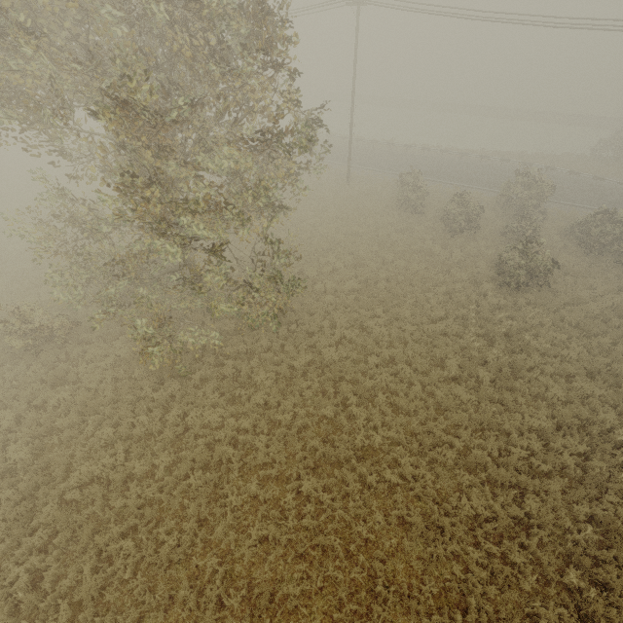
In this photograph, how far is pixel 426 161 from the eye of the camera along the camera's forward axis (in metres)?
33.1

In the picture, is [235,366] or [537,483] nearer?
[537,483]

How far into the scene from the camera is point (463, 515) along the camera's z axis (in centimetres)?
926

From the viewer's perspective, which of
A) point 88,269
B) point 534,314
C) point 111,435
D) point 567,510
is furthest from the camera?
point 534,314

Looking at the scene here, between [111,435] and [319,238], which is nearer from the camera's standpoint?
[111,435]

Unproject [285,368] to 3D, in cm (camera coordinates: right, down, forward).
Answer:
(-105, 232, 1268)

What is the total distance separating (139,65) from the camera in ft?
22.3

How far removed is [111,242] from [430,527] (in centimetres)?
1369

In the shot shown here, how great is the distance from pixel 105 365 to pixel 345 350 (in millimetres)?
10076

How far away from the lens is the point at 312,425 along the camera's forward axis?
11367mm

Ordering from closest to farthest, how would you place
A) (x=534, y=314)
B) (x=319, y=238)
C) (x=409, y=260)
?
1. (x=534, y=314)
2. (x=409, y=260)
3. (x=319, y=238)

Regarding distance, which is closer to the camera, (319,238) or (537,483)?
(537,483)

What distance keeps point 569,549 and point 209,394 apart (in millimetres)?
12063

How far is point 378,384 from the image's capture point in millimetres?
12352

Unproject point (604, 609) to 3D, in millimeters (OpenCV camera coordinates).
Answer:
(6938, 7053, 7363)

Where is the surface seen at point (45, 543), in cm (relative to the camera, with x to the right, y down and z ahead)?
(-748, 652, 875)

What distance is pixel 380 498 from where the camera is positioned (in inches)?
377

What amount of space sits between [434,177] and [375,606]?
31372 millimetres

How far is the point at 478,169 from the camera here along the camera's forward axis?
1220 inches

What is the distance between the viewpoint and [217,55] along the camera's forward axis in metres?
7.91

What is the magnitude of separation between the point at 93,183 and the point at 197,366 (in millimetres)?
25426
